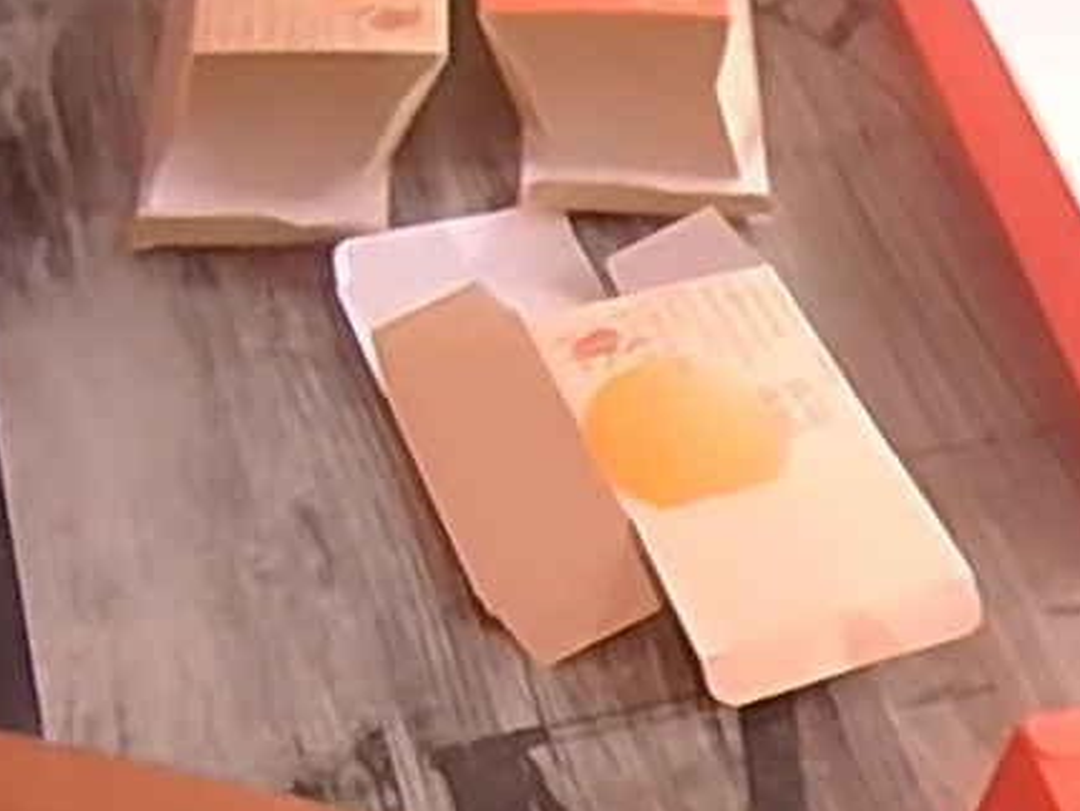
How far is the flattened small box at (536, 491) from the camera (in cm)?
57.6
